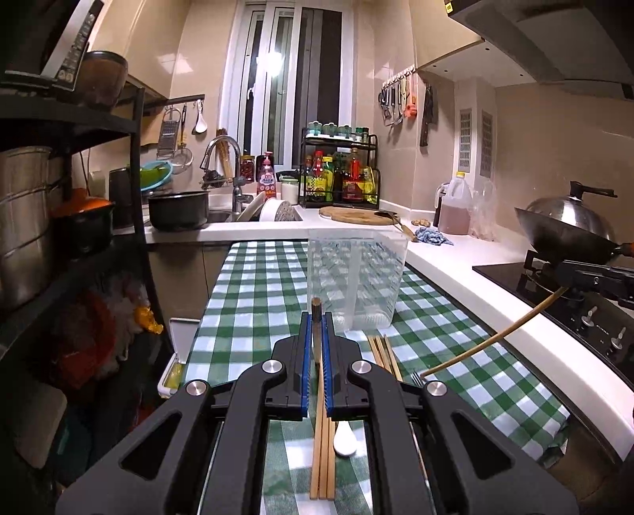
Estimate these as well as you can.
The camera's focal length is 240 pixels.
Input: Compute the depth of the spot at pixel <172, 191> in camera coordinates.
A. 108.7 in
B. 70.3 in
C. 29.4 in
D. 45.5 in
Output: D
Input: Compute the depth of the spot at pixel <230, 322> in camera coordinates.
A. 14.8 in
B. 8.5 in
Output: A
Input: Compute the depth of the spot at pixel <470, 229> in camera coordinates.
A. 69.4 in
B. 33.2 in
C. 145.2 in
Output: B
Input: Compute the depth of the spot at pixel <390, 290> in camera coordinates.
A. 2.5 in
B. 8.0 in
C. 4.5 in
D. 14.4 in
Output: D
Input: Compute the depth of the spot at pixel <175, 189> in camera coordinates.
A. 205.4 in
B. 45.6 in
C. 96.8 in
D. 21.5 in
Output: B
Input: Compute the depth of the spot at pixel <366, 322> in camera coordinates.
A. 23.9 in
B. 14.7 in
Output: B
